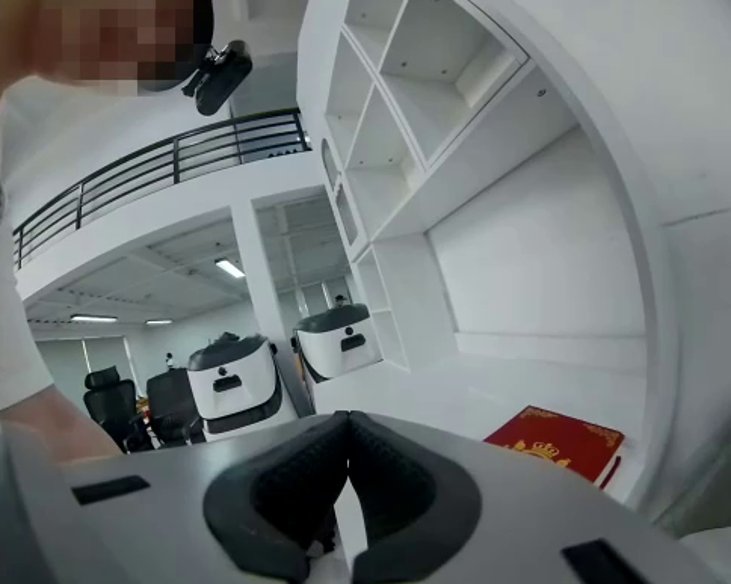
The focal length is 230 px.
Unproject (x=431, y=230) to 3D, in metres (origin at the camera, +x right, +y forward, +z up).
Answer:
(0.259, 0.868, 0.243)

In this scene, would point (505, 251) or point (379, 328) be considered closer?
point (505, 251)

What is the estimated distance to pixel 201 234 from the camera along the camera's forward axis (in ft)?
8.43

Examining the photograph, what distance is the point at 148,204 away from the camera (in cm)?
170.6

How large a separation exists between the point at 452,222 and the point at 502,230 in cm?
20.9

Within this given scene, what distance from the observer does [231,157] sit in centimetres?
219.4

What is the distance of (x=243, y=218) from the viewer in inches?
77.73

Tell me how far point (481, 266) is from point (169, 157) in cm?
335.9

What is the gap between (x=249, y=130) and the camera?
228.9 cm

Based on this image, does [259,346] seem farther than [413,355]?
Yes

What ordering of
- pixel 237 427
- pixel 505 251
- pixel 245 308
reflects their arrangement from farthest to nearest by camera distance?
pixel 245 308 > pixel 237 427 > pixel 505 251

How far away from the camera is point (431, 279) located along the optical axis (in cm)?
86.1

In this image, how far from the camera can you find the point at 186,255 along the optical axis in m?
2.89

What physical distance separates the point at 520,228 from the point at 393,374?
2.144ft

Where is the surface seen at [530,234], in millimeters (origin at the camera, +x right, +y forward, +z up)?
(403, 487, 140)

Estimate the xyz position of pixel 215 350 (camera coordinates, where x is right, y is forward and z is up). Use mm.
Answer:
(-858, 1122, -337)

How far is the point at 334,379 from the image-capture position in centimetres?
100.2

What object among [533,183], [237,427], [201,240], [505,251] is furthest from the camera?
[201,240]

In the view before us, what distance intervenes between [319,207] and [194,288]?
11.205ft

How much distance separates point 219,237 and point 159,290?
2126mm

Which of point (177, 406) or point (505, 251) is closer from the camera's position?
point (505, 251)

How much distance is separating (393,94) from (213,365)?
1.42 m

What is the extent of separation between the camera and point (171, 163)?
6.376ft
